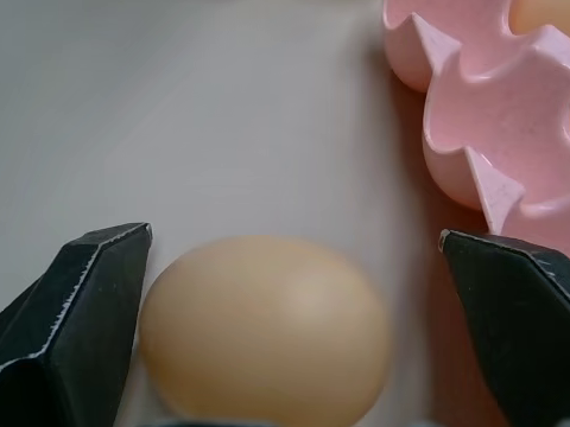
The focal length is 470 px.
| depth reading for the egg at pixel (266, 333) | 7 centimetres |
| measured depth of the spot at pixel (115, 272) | 8 centimetres |
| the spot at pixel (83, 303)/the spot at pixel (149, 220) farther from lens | the spot at pixel (149, 220) |
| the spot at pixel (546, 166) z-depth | 13 centimetres |
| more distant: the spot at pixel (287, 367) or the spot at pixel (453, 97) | the spot at pixel (453, 97) |
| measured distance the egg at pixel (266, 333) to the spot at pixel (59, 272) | 3 centimetres |
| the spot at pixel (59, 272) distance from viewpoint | 7 centimetres |
